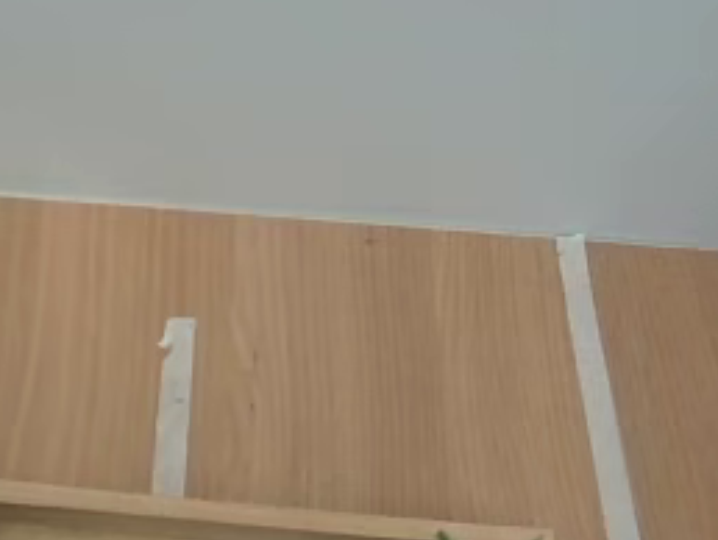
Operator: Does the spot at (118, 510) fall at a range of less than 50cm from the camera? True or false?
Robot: true
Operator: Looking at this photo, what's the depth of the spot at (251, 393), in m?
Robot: about 0.409m
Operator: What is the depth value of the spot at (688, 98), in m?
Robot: about 0.432m
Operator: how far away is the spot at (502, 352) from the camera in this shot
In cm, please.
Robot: about 44.2cm
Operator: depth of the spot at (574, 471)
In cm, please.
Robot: about 41.2cm
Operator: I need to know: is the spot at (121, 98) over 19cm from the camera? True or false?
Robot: true
